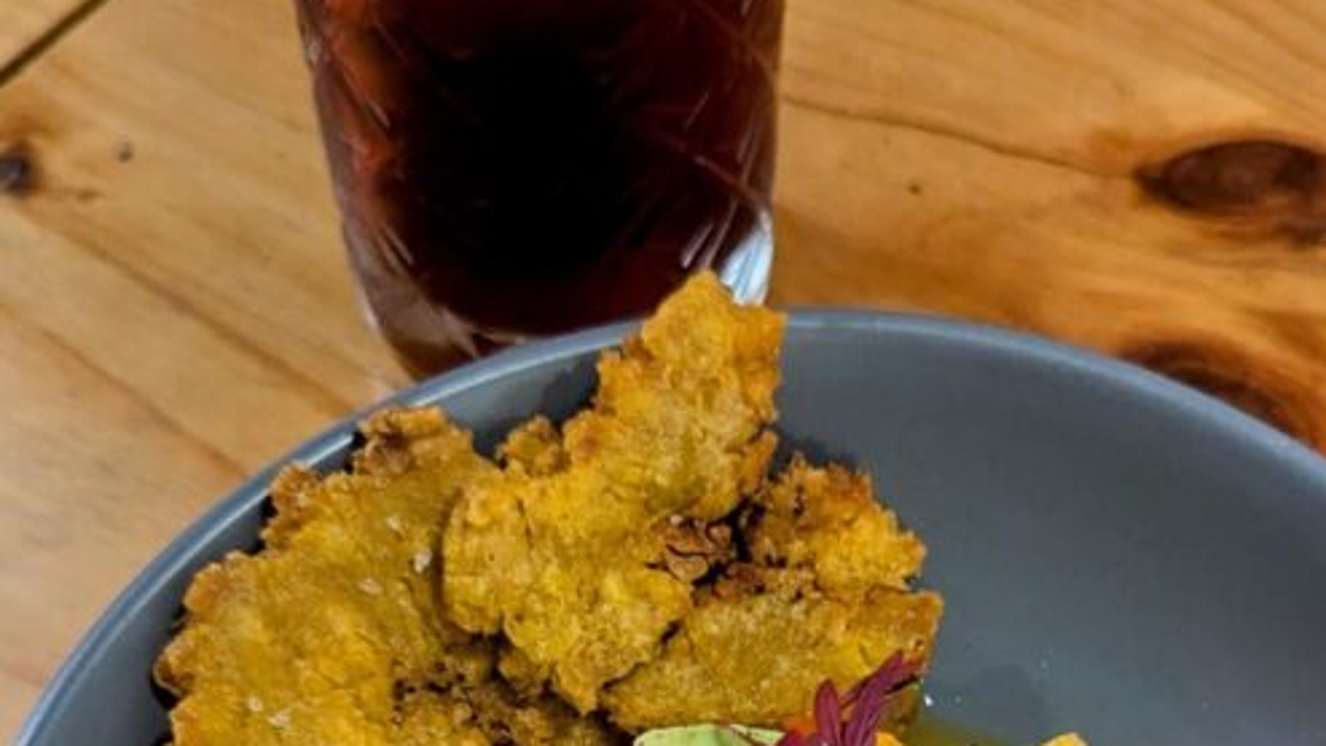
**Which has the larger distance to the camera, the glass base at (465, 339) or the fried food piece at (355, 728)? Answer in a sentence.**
Between the glass base at (465, 339) and the fried food piece at (355, 728), the greater distance from the camera belongs to the glass base.

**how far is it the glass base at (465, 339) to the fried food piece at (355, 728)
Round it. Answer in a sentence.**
Measured in 3D, the distance from the glass base at (465, 339) to the fried food piece at (355, 728) is 10 cm.

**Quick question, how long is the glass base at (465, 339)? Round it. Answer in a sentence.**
The longest visible dimension of the glass base at (465, 339) is 6 cm.

